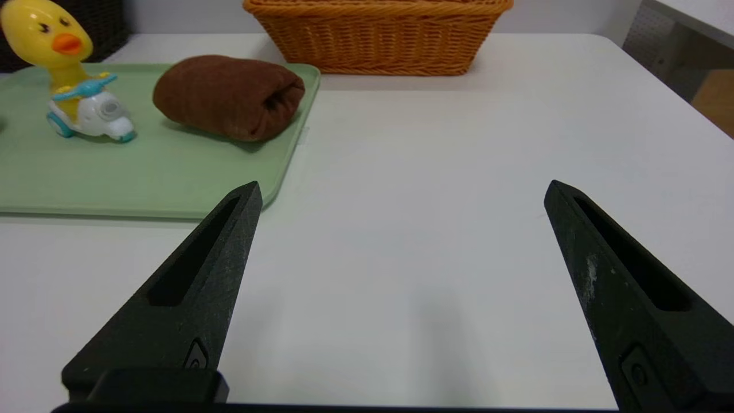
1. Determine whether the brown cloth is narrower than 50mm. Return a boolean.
false
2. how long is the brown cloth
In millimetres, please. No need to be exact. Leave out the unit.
125
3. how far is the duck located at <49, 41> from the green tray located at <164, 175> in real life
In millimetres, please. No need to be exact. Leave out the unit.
134
